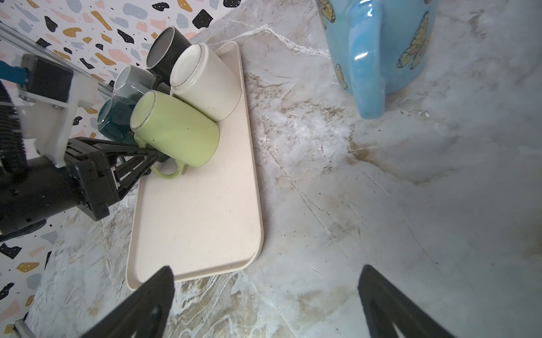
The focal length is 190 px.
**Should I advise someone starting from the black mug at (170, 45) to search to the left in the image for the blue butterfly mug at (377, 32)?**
no

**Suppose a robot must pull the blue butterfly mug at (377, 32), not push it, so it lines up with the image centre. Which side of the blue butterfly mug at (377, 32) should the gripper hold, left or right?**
left

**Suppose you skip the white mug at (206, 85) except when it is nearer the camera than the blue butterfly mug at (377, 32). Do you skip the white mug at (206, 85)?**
yes

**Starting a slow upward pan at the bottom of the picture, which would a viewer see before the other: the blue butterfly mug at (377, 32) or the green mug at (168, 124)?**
the green mug

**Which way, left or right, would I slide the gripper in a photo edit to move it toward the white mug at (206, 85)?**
left

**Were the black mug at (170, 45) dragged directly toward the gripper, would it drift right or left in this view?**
right

